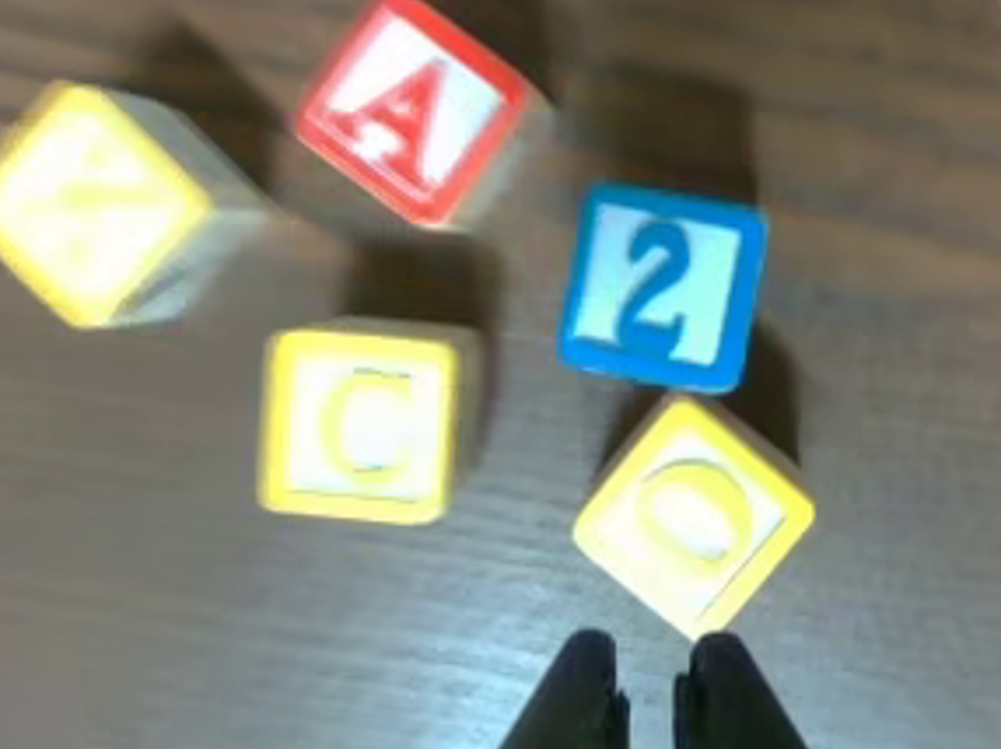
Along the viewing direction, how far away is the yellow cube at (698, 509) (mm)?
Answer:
186 mm
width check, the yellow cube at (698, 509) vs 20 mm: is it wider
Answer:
yes
